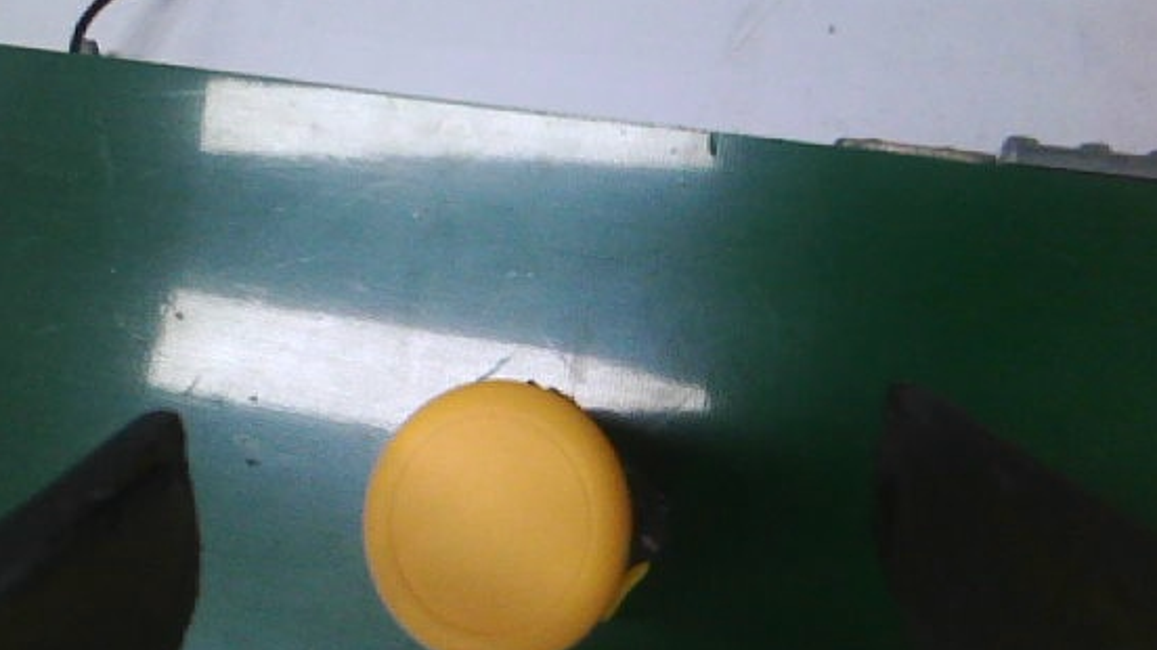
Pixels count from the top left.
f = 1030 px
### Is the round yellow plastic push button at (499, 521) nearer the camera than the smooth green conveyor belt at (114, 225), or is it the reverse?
round yellow plastic push button

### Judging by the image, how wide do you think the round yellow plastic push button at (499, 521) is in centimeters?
3.7

